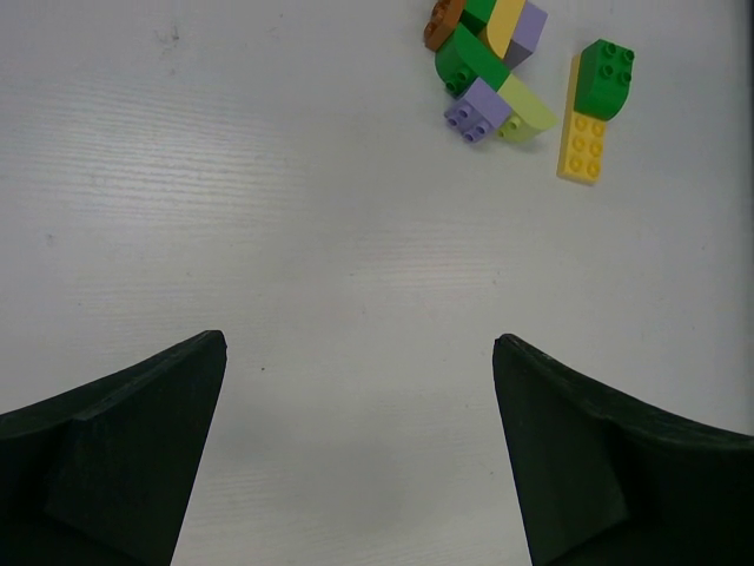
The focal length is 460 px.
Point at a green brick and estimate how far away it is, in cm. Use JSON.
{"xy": [606, 67], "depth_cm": 32.7}
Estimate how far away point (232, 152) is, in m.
0.284
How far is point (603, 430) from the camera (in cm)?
7.7
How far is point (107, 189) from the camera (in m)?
0.265
